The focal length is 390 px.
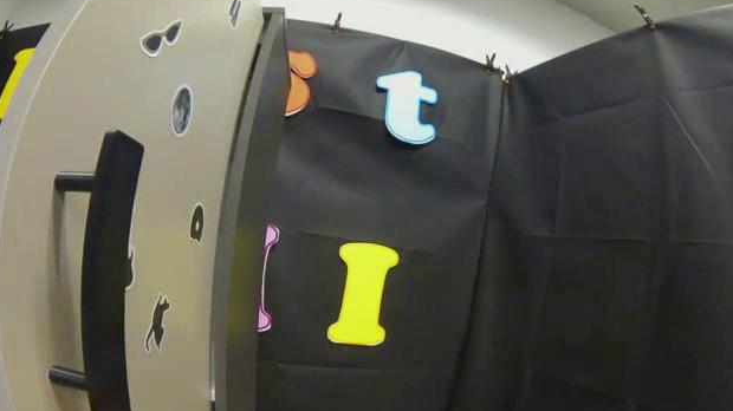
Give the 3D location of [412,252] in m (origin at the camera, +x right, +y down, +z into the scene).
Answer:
(0.122, 0.139, 0.999)

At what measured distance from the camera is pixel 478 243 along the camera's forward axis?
1052 mm

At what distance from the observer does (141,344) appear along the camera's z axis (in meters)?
0.202

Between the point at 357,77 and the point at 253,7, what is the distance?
25.91 inches

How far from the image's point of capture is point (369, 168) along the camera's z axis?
39.45 inches

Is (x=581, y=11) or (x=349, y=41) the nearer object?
(x=349, y=41)

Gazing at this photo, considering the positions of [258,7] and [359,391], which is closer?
[258,7]

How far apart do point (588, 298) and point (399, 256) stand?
0.493 meters

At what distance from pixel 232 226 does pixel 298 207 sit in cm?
52.9

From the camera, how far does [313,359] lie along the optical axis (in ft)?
2.949

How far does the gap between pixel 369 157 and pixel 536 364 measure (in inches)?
28.50

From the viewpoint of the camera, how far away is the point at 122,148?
0.127 metres

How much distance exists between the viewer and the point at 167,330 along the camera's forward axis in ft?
0.831

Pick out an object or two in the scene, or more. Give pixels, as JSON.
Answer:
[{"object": "door handle", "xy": [109, 280]}]

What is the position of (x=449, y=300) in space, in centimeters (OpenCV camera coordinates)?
(23.4, 29.5, 100.8)

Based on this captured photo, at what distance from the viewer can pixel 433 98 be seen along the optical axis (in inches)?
42.68

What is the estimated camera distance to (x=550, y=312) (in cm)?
76.9

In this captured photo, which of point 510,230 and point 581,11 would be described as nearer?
point 510,230
